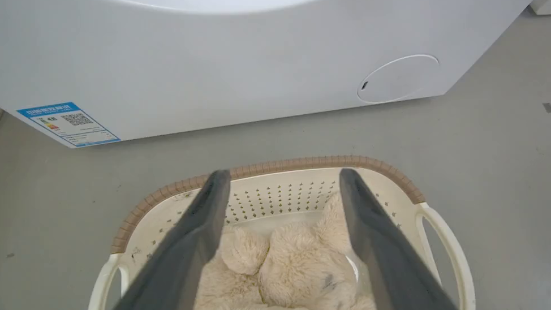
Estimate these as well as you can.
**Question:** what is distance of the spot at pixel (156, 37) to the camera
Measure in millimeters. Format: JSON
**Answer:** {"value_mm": 267}

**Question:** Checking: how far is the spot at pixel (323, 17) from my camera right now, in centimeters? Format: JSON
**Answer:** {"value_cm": 26.8}

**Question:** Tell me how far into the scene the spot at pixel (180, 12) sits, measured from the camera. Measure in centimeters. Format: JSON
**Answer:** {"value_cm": 24.5}

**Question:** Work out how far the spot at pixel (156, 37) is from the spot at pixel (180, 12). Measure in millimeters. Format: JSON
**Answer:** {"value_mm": 39}

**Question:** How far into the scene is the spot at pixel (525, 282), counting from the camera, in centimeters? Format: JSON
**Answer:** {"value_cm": 36.4}

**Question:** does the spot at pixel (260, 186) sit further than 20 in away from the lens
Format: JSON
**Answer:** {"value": false}

